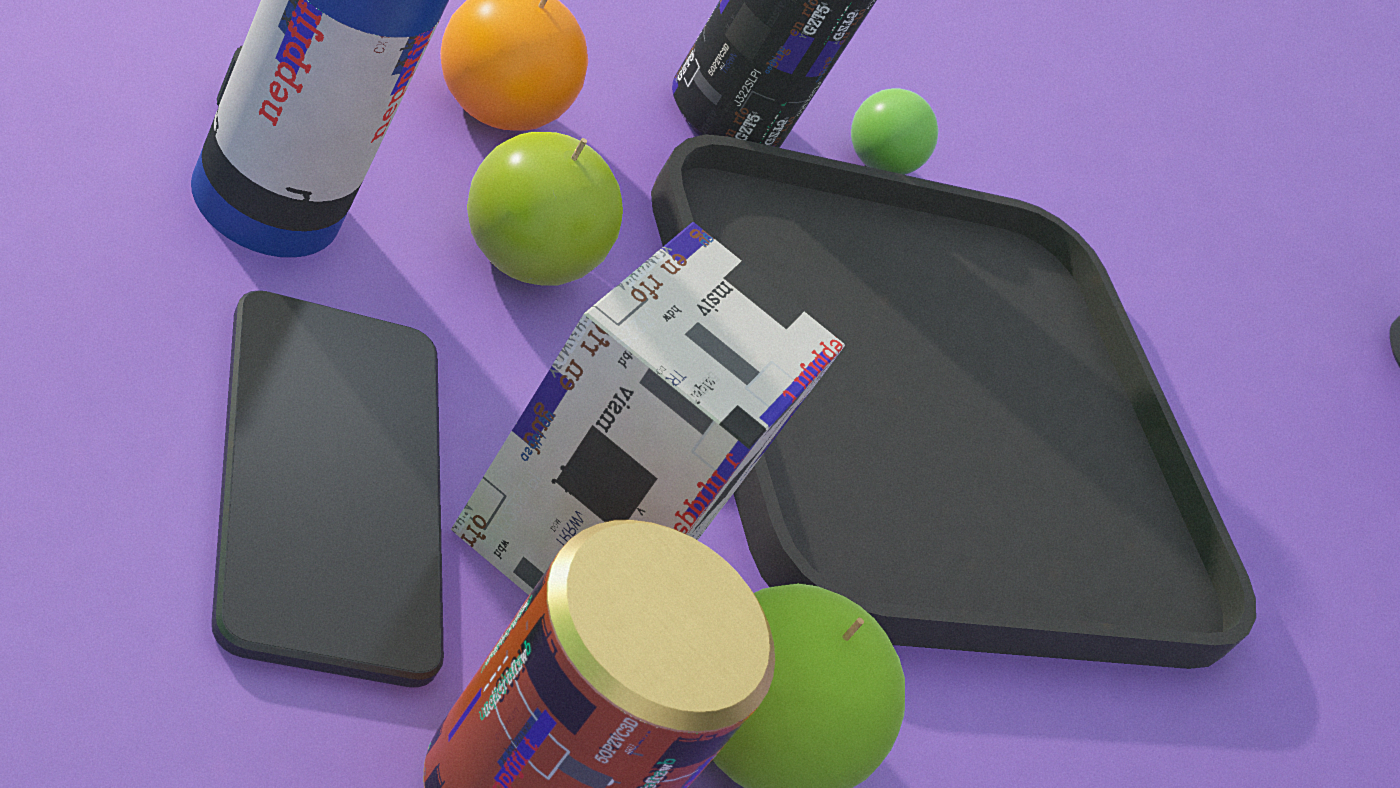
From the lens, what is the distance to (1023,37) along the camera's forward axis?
3.798 ft

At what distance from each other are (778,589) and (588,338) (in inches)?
4.53

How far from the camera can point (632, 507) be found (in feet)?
2.200

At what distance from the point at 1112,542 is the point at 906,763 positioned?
0.616ft

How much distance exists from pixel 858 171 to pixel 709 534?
0.820 ft

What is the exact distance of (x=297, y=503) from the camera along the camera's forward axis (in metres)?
0.684

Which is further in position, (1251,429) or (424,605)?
(1251,429)

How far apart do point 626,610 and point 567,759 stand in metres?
0.047

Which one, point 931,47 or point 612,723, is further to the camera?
point 931,47

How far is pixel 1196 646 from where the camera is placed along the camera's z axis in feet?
2.760

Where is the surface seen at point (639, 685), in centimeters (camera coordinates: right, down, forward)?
(-1.7, 8.2, 56.4)

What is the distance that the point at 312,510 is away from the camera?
685 millimetres

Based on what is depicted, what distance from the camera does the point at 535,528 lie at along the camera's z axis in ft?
2.286

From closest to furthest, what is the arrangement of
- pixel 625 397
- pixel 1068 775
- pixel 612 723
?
1. pixel 612 723
2. pixel 625 397
3. pixel 1068 775

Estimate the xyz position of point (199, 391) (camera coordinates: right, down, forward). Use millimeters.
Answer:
(-177, -1, 707)

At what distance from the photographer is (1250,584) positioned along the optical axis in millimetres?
883

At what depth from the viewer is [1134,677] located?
32.92 inches
